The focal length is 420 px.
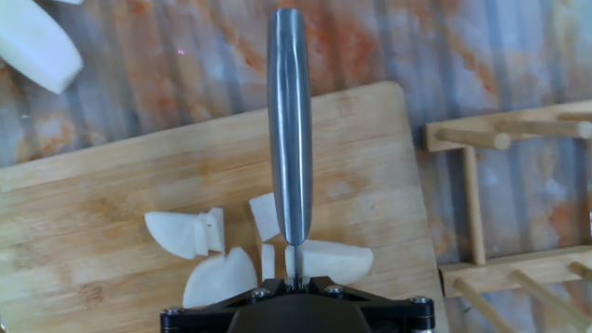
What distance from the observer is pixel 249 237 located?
0.32 meters

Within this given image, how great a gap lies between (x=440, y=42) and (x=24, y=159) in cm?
33.2

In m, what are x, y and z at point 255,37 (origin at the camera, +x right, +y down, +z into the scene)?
(-0.030, -0.097, 0.321)

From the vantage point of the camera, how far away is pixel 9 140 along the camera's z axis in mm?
330

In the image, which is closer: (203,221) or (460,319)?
(203,221)

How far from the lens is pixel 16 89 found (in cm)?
32.7

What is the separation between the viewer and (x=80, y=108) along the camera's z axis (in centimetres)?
32.7

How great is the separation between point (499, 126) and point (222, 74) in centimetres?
21.0

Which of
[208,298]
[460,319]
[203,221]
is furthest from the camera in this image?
[460,319]

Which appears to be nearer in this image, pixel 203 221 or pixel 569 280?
pixel 203 221

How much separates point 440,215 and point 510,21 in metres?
0.15

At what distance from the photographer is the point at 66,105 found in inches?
12.88

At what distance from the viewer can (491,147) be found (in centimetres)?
22.9

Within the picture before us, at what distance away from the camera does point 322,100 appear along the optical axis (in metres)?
0.31

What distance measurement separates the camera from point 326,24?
1.049 ft

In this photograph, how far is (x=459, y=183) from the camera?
1.068ft

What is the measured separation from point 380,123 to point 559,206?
0.16 m

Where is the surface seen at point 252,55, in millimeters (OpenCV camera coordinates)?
(-33, -84, 322)

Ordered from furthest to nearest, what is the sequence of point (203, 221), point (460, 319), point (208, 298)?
1. point (460, 319)
2. point (208, 298)
3. point (203, 221)

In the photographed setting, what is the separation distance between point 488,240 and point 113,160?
29.3cm

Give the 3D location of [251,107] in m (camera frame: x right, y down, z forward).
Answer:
(-0.034, -0.046, 0.325)

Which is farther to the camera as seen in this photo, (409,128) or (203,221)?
(409,128)

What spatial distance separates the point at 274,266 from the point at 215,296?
0.157ft
